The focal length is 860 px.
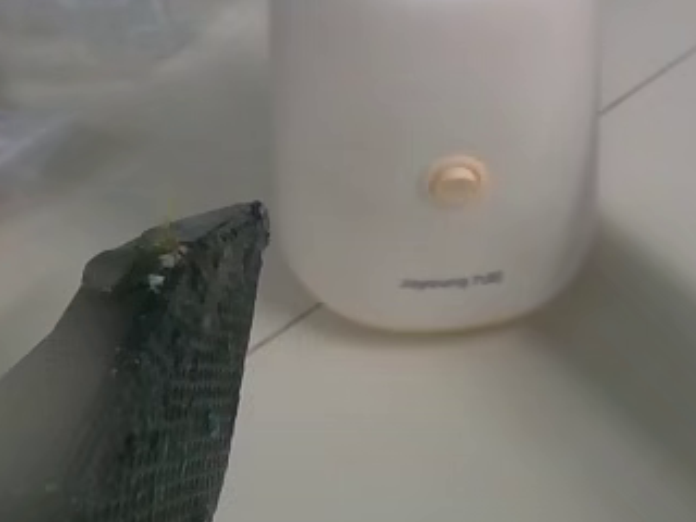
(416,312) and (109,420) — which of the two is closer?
(109,420)

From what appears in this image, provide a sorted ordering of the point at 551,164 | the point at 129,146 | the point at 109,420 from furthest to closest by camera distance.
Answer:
the point at 129,146
the point at 551,164
the point at 109,420

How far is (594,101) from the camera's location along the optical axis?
0.961ft

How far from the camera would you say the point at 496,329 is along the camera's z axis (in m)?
0.333

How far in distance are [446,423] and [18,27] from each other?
0.304m

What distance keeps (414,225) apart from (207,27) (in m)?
0.248

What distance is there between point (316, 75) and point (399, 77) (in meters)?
0.029

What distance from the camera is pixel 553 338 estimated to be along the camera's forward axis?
0.326 meters

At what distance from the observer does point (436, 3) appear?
24.8 centimetres

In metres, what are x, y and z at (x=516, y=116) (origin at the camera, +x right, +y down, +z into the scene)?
(0.054, -0.047, 0.269)

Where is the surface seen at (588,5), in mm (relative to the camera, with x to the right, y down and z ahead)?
(79, -84, 270)

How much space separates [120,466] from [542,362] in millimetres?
272

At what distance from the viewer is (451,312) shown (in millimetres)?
321

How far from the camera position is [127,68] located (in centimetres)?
46.3

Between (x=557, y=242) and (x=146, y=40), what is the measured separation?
264 mm

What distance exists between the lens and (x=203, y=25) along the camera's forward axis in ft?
1.592

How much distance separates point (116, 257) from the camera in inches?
3.33

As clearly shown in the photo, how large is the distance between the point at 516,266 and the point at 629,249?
0.235 ft

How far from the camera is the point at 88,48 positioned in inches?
17.93

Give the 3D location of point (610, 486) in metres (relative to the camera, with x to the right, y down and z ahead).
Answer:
(0.087, 0.075, 0.285)

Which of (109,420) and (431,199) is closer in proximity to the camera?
(109,420)

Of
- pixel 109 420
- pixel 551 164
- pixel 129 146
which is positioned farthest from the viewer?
pixel 129 146

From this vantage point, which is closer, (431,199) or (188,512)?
(188,512)
